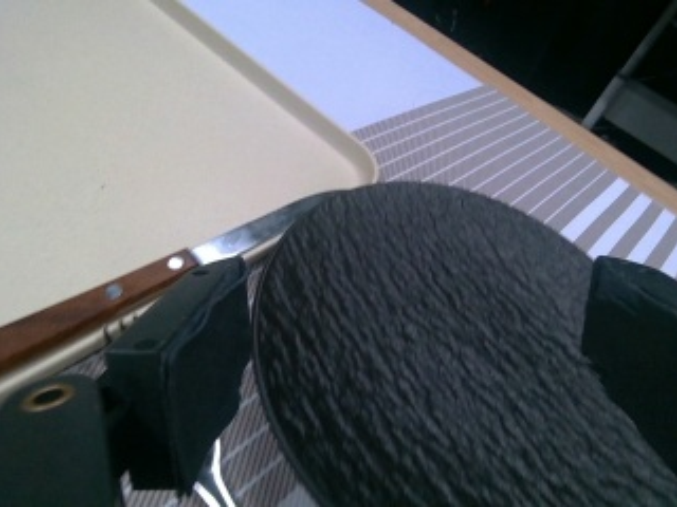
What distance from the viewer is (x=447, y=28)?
67.06 inches

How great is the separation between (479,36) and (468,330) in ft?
5.638

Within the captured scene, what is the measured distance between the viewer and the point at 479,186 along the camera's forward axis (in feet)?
1.062

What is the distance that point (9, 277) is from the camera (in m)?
0.198

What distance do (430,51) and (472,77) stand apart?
51mm

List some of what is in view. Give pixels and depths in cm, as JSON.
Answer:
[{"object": "plate", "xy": [436, 341], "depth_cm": 21.5}, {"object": "knife", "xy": [87, 311], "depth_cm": 18.3}]

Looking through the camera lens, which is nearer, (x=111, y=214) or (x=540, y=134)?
(x=111, y=214)

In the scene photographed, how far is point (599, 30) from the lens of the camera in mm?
1388

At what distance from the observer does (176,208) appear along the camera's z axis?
24.3 cm

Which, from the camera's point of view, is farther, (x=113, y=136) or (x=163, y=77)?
(x=163, y=77)

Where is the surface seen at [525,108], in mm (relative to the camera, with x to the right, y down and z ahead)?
(195, -151, 464)

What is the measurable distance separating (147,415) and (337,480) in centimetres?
11.0

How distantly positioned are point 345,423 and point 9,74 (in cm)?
27.2

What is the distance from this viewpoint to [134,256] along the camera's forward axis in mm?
218

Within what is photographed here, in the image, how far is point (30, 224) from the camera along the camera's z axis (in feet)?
0.708

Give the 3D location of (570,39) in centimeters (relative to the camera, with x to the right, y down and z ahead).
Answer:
(76.7, -71.2, 145.6)

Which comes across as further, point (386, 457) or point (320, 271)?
point (320, 271)

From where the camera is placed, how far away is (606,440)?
0.196m
